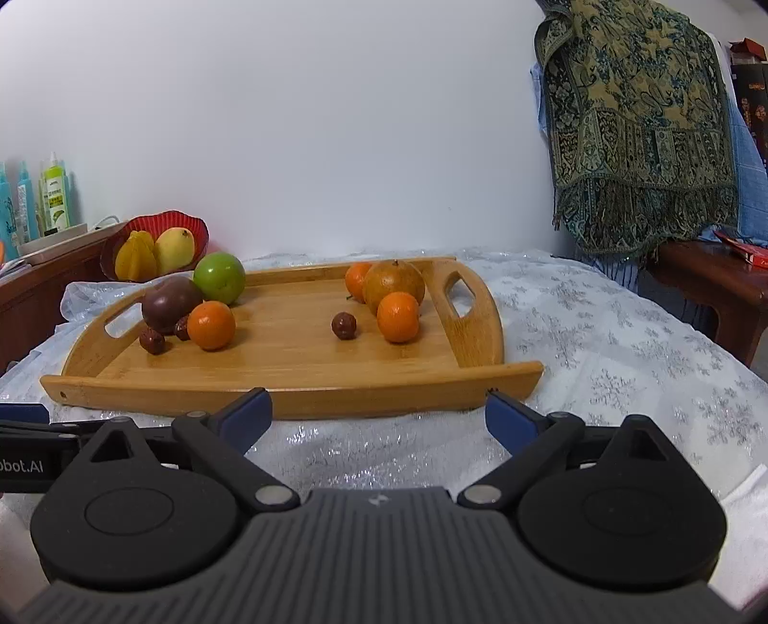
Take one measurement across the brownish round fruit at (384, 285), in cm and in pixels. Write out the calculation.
Physical size ~ 5.1 cm
Edge pixels: (362, 292), (421, 276)
Size in the image = sqrt((421 - 362)**2 + (292 - 276)**2) = 61 px
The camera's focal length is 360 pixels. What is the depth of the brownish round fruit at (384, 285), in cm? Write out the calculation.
Distance = focal length * physical size / size in the image = 360 * 5.1 / 61 = 30.1 cm
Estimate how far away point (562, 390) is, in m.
0.208
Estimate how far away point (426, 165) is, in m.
0.665
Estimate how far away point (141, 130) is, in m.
0.599
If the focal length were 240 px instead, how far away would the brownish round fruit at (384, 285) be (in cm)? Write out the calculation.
Distance = focal length * physical size / size in the image = 240 * 5.1 / 61 = 20.1 cm
